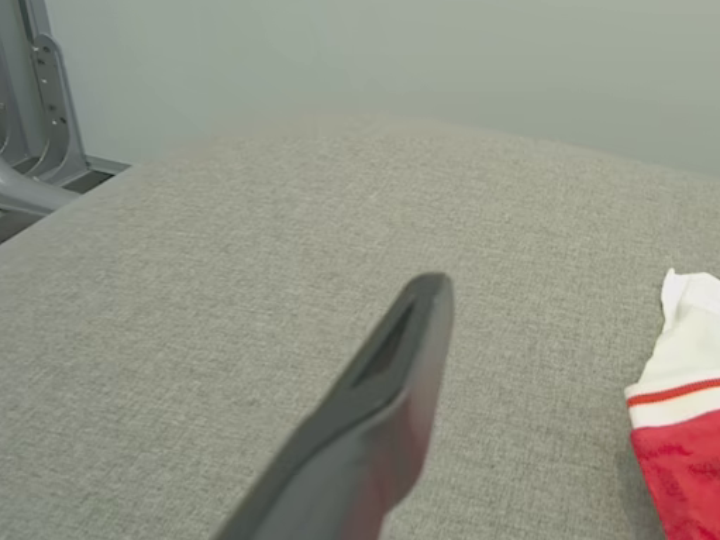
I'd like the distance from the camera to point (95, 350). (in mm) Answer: Roughly 302 millimetres from the viewpoint.
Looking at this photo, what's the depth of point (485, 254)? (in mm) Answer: It's roughly 335 millimetres from the lens.
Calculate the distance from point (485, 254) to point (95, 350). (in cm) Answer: 16.6 centimetres
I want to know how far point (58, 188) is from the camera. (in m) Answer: Roughly 0.983 metres.
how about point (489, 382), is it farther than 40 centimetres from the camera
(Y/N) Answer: N.
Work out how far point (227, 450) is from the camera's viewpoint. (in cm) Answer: Approximately 25.4 centimetres.
